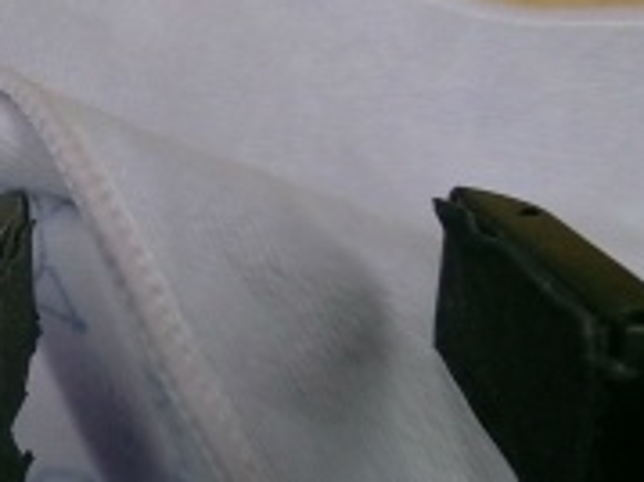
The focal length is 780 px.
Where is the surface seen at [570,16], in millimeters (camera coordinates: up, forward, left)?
(53, 194, -57)

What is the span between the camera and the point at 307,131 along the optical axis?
0.494 feet

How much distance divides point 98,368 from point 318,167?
5.9 cm

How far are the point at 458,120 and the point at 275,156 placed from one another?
41 millimetres

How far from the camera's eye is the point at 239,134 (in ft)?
0.482

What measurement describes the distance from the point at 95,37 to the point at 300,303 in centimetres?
8.0

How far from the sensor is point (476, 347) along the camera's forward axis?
93mm

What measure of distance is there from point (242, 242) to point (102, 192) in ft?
0.067

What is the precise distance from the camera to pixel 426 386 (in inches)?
4.16

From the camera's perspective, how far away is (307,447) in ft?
0.334

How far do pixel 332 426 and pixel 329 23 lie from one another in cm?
9.6

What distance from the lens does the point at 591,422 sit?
0.239 feet

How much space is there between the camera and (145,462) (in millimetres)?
99

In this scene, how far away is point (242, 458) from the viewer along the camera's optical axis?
98 mm

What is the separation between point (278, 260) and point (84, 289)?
0.027m

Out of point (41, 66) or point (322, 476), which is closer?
point (322, 476)

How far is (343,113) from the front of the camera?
6.14 inches

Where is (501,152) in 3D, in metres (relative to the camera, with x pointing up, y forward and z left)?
(0.018, 0.165, -0.035)

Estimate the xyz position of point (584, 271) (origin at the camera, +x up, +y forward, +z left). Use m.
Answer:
(-0.003, 0.082, -0.025)
